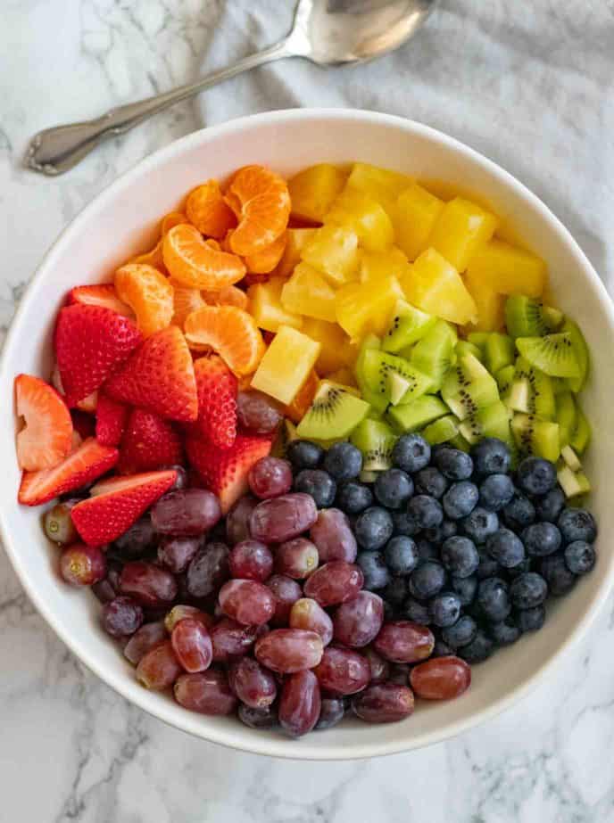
In the real world, how wide is the kiwi chunk at pixel (332, 414) in inches?
about 0.8 inches
Is the red strawberry at pixel (118, 505)'s width under 0.3 inches?
nope
The pineapple chunk at pixel (509, 269) — how long is it in inches?
about 1.2 inches
Which is bigger in real life, the spoon handle at pixel (128, 116) or the mandarin orange segment at pixel (258, 209)?
the spoon handle
The red strawberry at pixel (118, 505), length end to end in inches?
about 1.6 inches
Figure out the length of the red grape at pixel (289, 650). [inches]
about 0.9 inches
the red grape at pixel (289, 650), width
[inches]
about 0.6 inches
Range to the mandarin orange segment at pixel (258, 209) in inches?
about 23.8 inches
